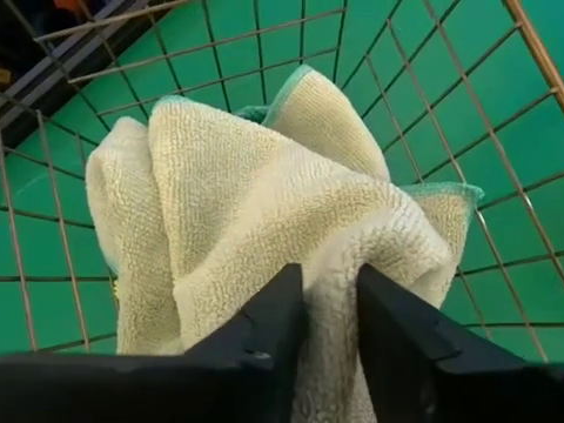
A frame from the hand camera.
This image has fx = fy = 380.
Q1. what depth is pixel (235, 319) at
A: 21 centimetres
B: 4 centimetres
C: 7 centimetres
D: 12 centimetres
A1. C

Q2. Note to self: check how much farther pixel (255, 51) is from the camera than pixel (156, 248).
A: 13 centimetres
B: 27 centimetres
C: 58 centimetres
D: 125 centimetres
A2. A

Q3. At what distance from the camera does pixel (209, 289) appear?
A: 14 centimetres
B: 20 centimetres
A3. A

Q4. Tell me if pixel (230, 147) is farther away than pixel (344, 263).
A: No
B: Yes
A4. B

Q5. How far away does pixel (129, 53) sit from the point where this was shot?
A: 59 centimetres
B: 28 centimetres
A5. B

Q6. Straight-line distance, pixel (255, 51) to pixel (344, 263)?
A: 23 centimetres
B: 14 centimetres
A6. A

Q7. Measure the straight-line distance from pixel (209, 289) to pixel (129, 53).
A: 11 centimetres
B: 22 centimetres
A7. B

